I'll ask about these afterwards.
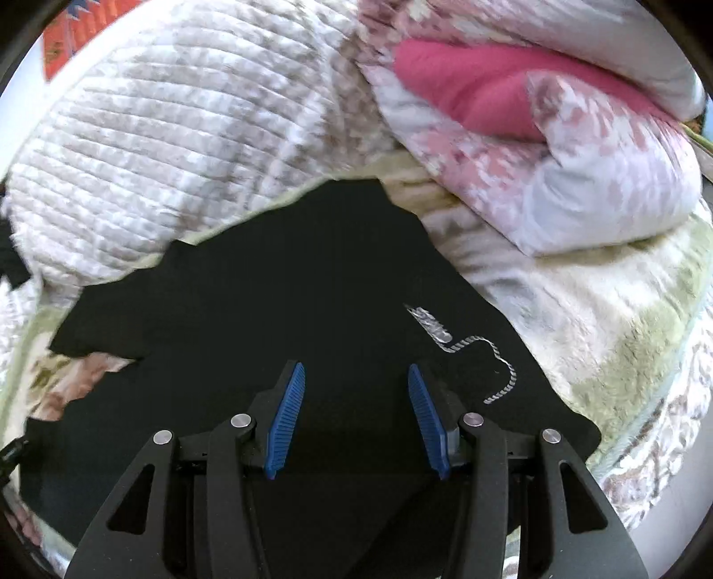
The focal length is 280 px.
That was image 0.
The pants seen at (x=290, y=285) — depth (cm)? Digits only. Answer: 20.8
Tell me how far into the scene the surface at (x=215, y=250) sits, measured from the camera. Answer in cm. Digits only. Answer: 28.6
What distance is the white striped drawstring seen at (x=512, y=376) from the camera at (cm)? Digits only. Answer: 11.1
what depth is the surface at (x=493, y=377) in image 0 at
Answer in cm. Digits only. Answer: 11.3
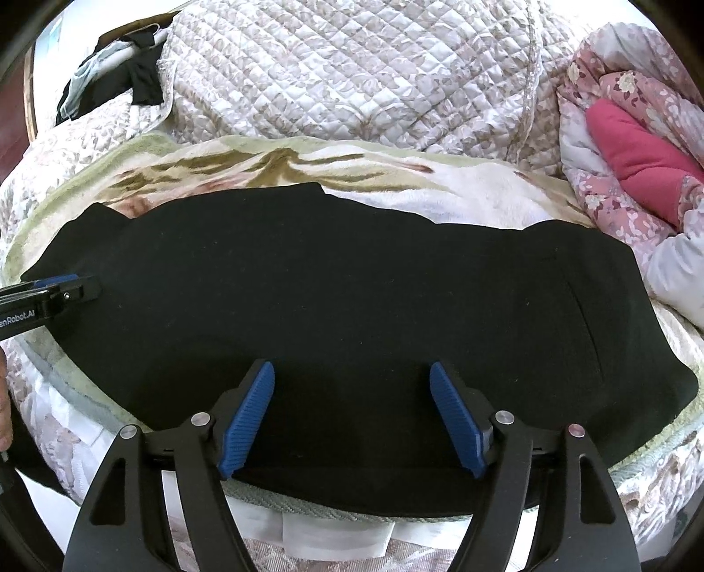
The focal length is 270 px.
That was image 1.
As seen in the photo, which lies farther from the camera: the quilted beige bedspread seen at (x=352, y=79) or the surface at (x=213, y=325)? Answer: quilted beige bedspread seen at (x=352, y=79)
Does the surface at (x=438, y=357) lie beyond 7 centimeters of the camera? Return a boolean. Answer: True
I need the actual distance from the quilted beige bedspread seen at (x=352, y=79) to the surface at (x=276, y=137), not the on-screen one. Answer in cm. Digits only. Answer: 18.7
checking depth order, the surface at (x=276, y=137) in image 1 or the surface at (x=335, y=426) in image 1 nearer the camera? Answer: surface at (x=335, y=426) in image 1
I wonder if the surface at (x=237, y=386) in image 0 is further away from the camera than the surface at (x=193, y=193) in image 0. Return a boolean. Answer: False
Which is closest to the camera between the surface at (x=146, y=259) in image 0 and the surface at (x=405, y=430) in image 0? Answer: surface at (x=405, y=430) in image 0
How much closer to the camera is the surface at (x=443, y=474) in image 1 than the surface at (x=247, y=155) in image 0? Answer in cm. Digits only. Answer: 29.9
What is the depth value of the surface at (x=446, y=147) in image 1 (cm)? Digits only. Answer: 41.6
